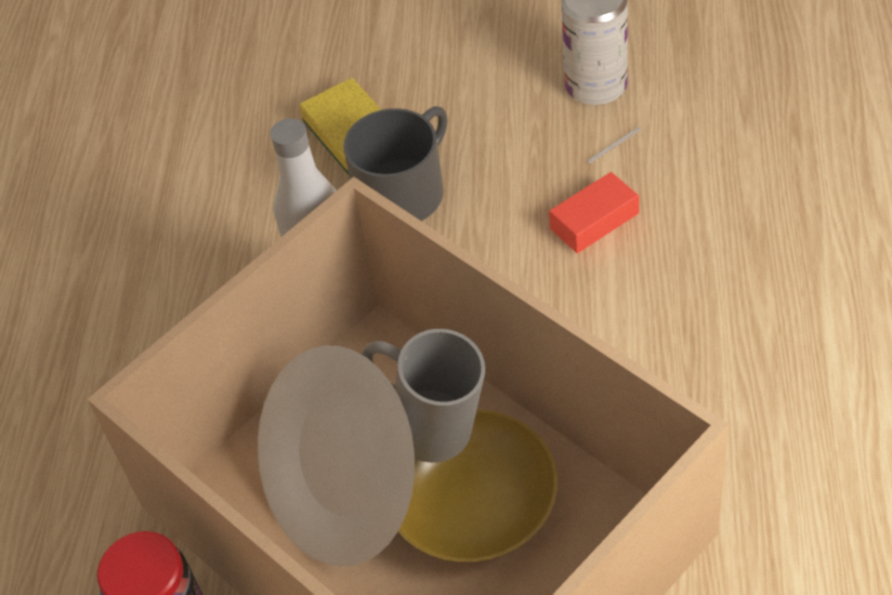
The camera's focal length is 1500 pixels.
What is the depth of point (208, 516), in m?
1.151
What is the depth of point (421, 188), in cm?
146.2
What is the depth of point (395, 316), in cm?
142.2
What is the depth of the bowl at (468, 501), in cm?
128.2
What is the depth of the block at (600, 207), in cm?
146.5
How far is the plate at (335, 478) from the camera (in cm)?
125.3
